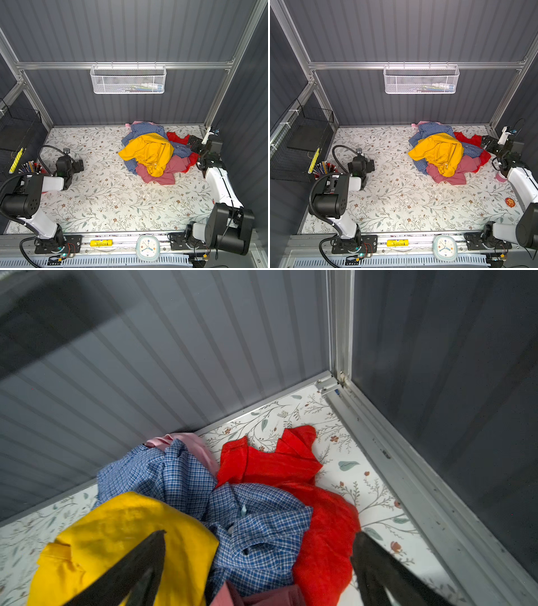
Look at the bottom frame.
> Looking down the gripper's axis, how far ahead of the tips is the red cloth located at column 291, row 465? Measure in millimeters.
Around 219 mm
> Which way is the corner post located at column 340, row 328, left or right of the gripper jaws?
Right
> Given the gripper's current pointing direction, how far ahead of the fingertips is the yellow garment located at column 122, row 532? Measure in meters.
Around 0.081 m
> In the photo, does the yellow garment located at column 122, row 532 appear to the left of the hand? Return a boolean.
True
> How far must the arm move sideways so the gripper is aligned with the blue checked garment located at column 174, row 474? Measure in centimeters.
13.3 cm left
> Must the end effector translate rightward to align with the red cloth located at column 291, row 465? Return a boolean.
True
